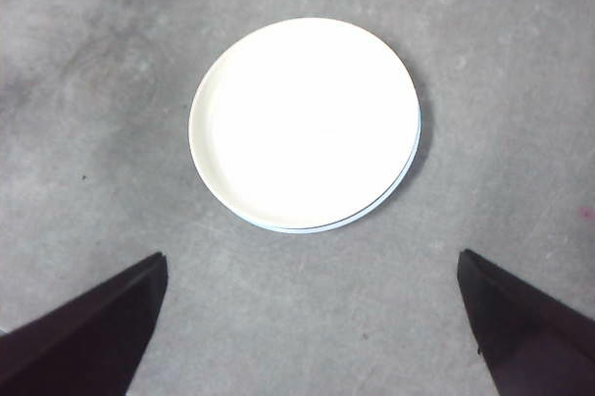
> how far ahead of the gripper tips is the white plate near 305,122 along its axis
0.298 m.
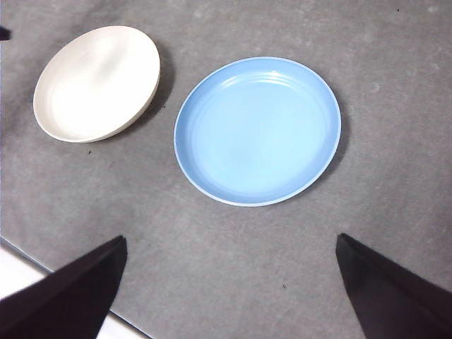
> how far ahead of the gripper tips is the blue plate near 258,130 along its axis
0.286 m.
